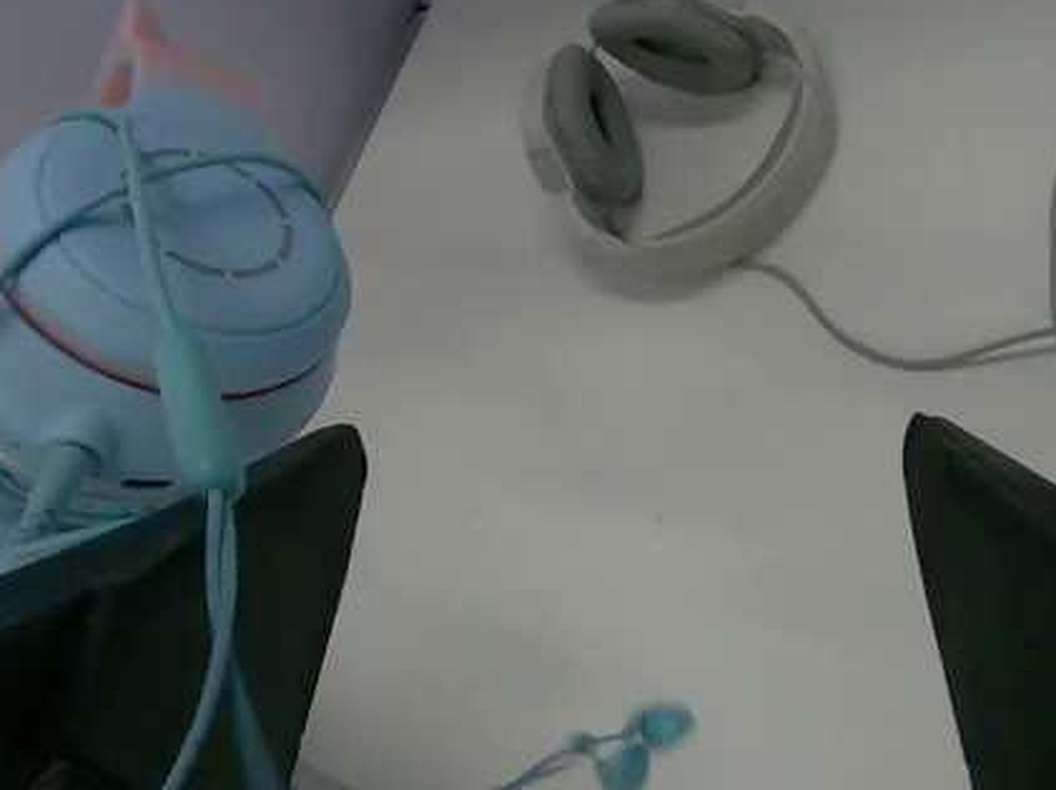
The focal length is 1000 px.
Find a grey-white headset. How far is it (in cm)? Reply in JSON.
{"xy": [681, 26], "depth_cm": 59.3}
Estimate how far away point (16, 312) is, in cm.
17.0
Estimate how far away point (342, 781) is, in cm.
57.1
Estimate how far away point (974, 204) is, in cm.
52.1
